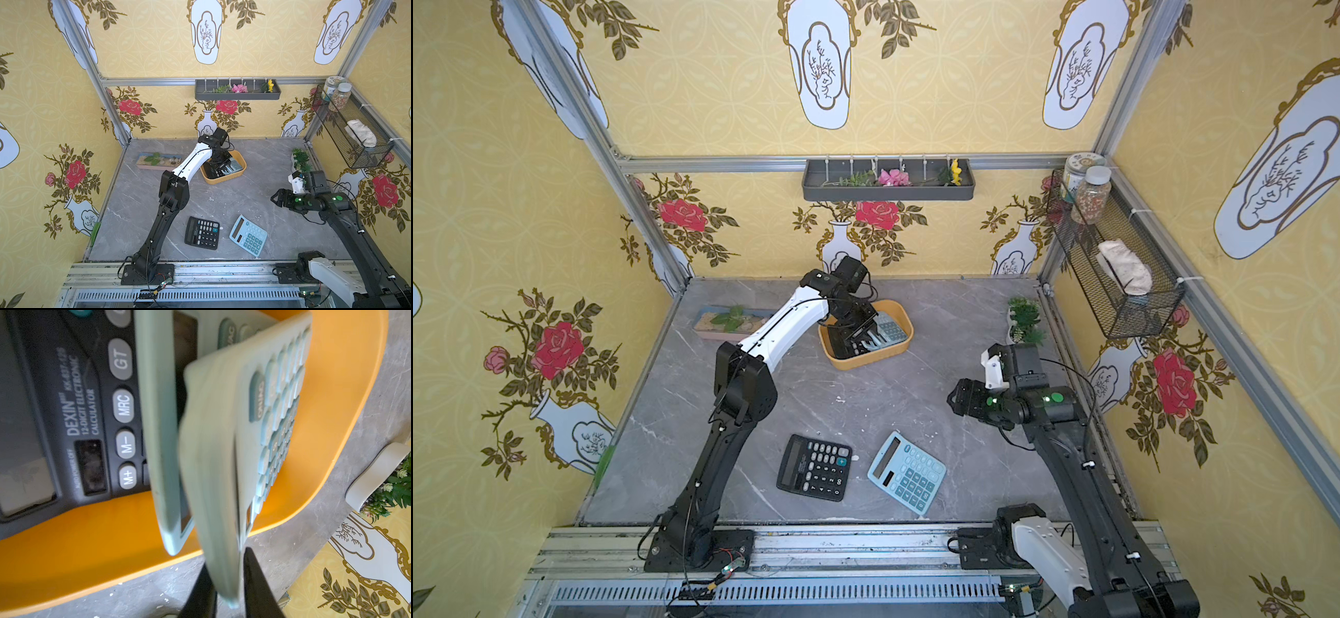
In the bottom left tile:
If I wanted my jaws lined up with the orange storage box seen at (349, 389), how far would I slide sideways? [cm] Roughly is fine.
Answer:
right 9 centimeters
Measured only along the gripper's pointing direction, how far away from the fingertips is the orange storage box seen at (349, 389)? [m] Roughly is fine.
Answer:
0.08 meters
